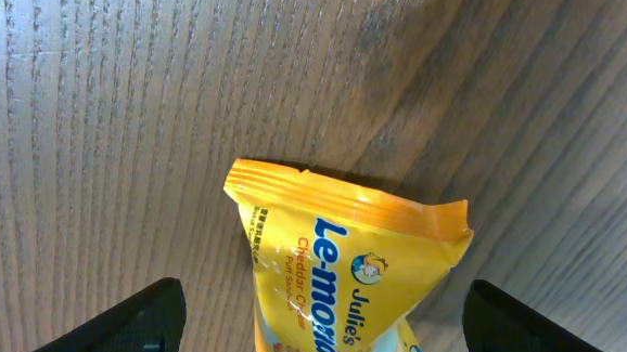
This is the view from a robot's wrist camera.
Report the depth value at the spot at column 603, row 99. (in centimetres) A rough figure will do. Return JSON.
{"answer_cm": 10}

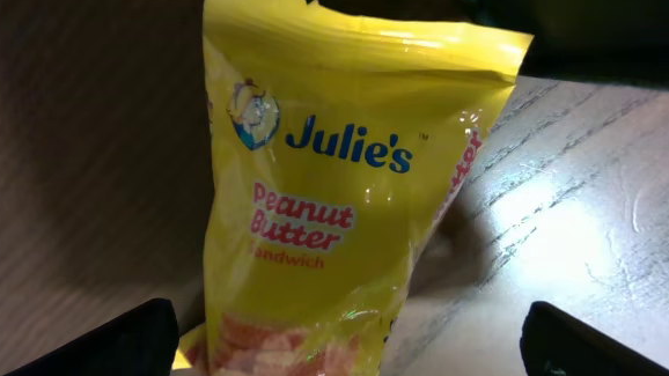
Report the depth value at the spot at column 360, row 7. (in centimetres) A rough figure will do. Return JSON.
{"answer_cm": 9}

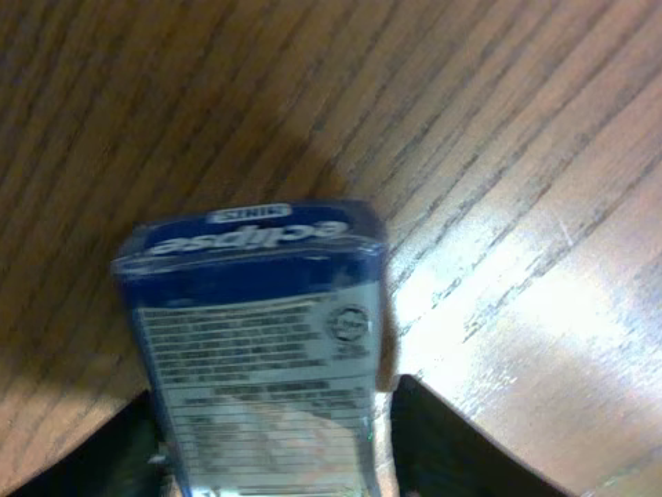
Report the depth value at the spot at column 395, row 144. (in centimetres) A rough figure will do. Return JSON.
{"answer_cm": 8}

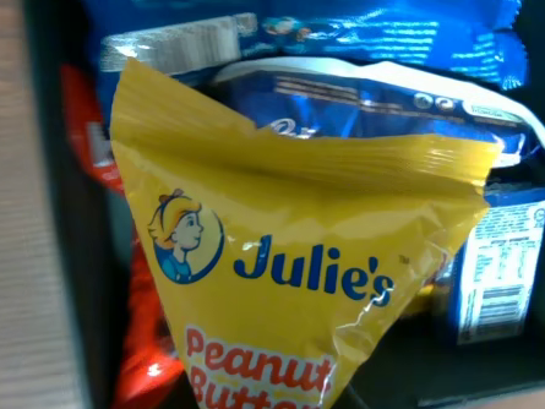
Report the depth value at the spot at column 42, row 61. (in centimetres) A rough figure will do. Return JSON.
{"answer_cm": 13}

